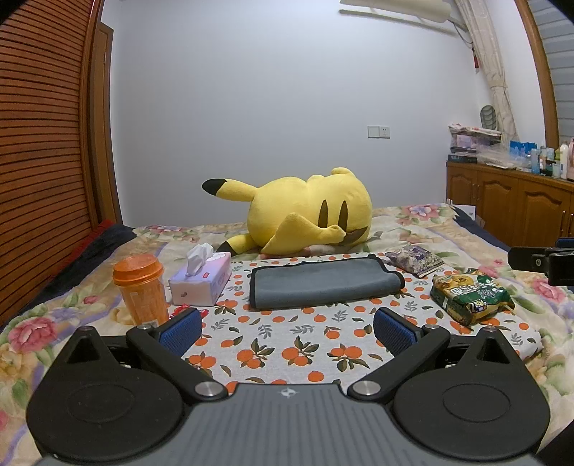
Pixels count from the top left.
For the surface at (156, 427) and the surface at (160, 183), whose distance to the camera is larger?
The surface at (160, 183).
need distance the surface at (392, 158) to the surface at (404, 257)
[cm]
~143cm.
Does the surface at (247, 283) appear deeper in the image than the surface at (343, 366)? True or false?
True.
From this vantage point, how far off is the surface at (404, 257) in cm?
~59cm.
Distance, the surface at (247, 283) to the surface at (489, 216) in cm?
~160cm.
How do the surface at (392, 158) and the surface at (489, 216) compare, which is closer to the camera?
The surface at (489, 216).
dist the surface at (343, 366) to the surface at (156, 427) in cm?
~32cm.
